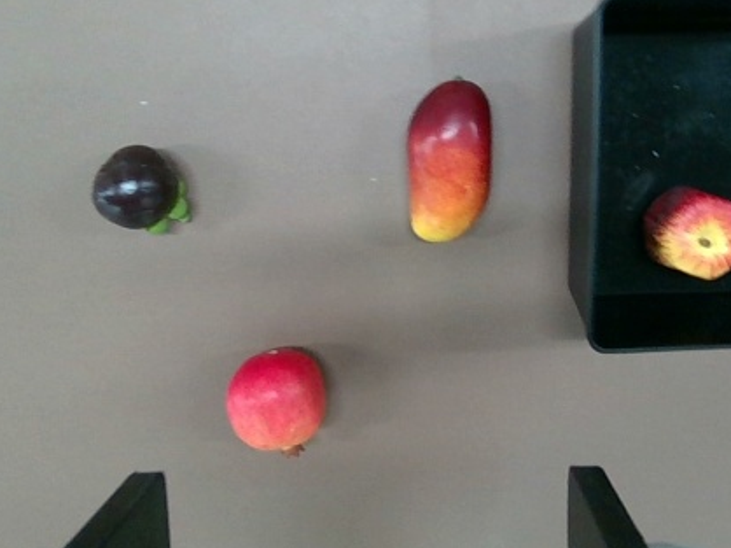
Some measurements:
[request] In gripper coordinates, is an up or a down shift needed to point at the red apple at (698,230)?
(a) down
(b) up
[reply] (b)
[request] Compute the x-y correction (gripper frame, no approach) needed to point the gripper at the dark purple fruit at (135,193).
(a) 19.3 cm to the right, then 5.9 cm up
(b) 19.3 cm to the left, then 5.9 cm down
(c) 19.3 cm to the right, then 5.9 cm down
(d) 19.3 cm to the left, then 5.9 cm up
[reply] (d)
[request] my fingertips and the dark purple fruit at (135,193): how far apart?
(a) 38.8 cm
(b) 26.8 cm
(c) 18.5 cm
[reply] (a)
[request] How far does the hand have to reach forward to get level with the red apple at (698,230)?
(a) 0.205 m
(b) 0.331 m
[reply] (b)
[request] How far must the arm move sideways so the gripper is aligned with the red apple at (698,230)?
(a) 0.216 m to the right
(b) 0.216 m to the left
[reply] (a)
